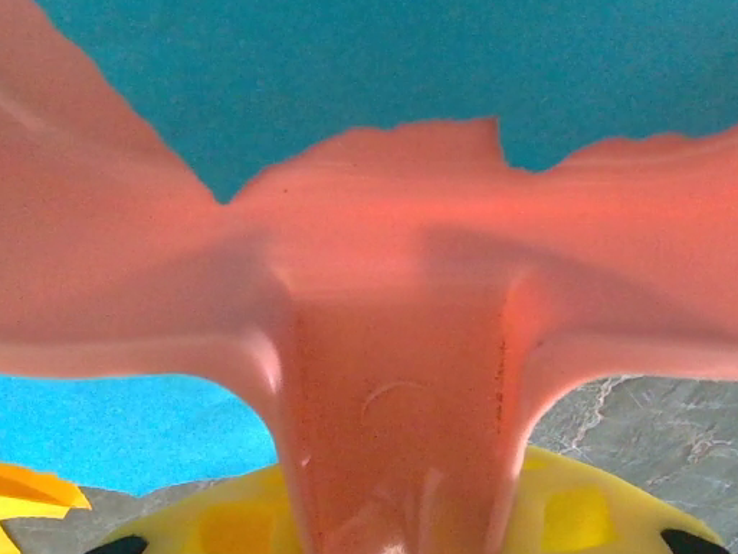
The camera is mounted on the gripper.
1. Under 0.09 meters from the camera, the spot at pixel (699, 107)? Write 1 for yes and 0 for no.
1
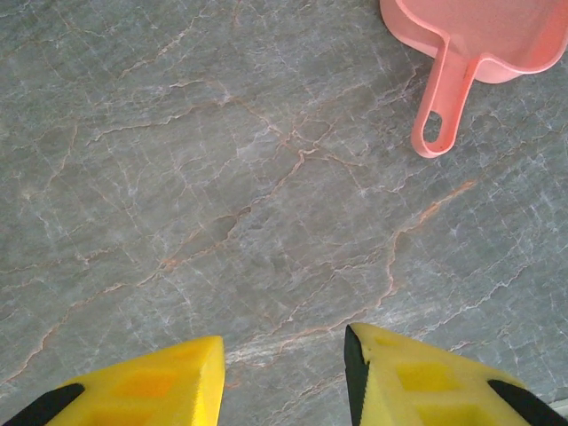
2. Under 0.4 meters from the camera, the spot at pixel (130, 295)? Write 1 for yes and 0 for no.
1
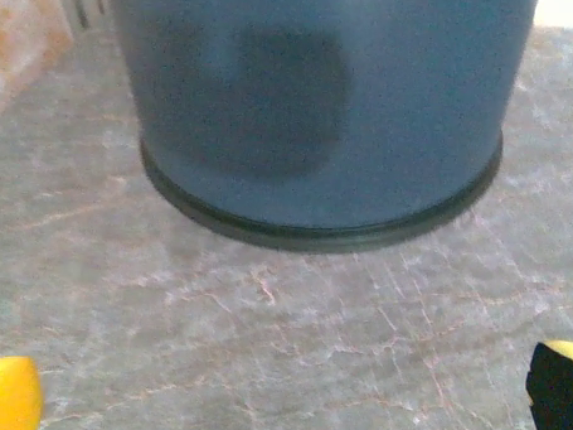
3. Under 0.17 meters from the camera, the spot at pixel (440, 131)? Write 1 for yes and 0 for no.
0
